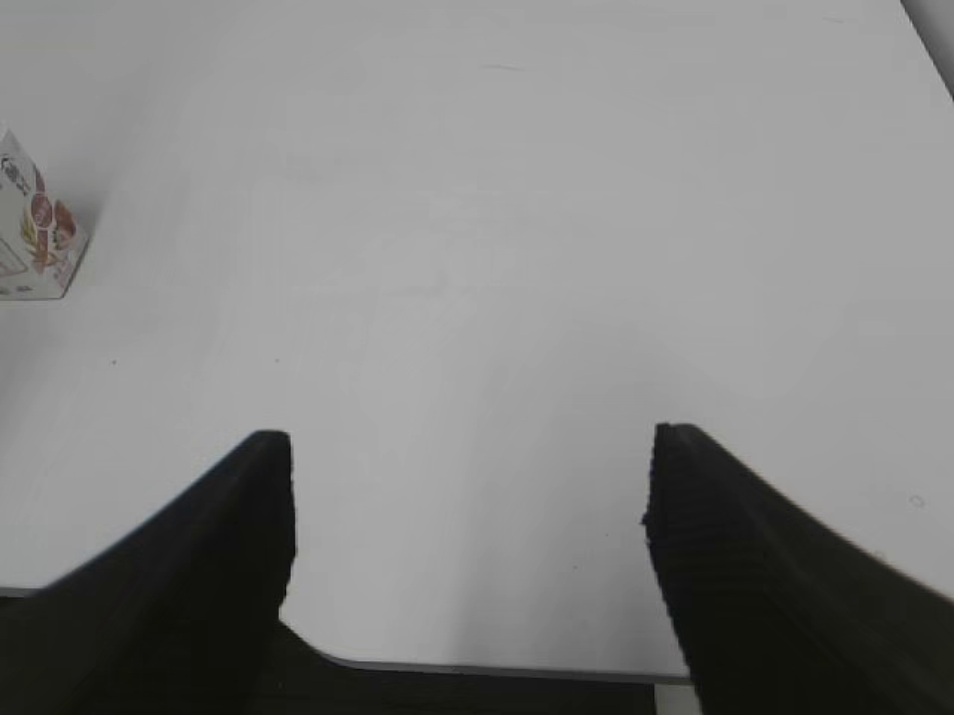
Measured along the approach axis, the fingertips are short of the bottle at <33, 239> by 29cm.
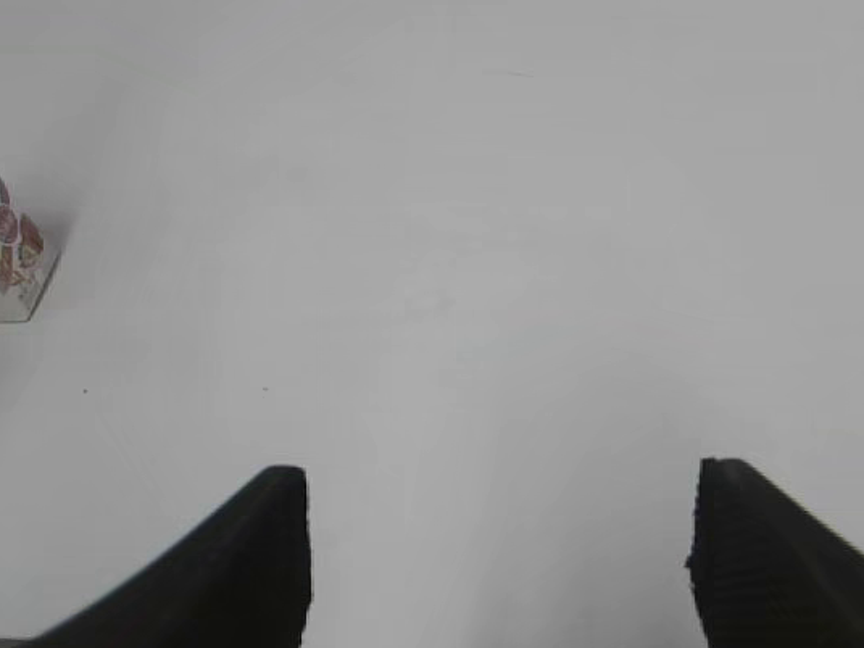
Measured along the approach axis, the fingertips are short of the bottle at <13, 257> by 29cm.
